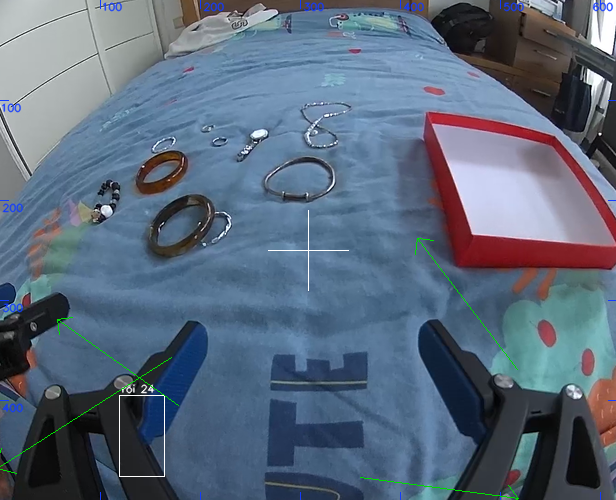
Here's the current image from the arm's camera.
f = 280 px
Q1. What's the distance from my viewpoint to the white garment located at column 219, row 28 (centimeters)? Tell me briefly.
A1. Close to 105.1 cm.

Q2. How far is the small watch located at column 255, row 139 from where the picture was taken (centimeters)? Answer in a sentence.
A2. Its depth is about 34.3 cm.

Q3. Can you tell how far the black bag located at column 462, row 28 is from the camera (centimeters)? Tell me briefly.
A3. Estimated at 102.4 cm.

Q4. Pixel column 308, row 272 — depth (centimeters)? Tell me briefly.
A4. 20.9 cm.

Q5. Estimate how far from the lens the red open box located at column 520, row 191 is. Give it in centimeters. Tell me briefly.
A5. Roughly 24.7 cm.

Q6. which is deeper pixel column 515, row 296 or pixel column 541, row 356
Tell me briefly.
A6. Farther: pixel column 515, row 296

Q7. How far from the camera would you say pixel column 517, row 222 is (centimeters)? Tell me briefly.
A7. Somewhere near 21.9 cm.

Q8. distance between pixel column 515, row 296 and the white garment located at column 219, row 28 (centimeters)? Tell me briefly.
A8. Somewhere around 156.8 cm.

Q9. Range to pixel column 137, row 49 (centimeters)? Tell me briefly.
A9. Around 121.6 cm.

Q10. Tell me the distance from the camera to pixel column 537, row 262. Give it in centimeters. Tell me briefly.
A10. About 17.7 cm from the camera.

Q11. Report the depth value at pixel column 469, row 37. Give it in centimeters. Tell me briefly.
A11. 104.6 cm or so.

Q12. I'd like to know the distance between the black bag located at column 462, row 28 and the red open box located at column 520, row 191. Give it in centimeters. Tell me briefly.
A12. Straight line: 151.9 cm.

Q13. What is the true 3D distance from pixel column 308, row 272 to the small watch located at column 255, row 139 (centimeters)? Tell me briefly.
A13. Estimated: 21.9 cm.

